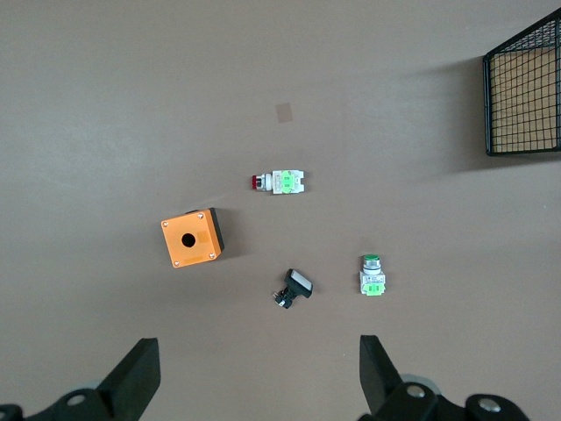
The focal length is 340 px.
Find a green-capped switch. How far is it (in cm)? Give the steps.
Location: (372, 276)
Opposite edges: (372, 254), (372, 296)
Apparent span = 296 − 254 = 42 px
Physical span ≈ 6.8 cm
Depth = focal length × physical span ÷ apparent span = 340 × 6.8 ÷ 42 = 55.0 cm
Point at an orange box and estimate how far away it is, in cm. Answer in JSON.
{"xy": [190, 239], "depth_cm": 53.0}
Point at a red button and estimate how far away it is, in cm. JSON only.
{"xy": [282, 181], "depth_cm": 53.9}
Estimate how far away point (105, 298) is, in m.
0.608
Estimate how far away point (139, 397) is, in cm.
12.8
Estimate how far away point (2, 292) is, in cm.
61.4
